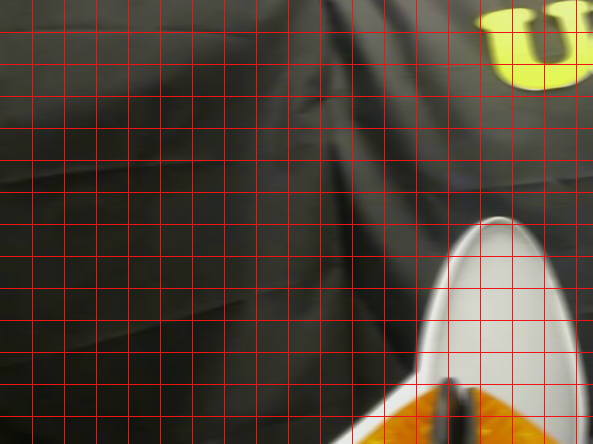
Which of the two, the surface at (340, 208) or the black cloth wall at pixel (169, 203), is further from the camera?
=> surface at (340, 208)
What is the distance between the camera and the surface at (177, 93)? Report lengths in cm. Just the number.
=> 88.1
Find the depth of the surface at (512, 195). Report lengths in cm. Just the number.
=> 83.4
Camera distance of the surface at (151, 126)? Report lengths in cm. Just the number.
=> 84.3
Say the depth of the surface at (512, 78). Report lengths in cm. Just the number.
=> 80.4
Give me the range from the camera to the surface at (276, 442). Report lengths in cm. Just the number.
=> 89.9
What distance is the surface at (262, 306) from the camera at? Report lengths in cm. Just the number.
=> 97.7
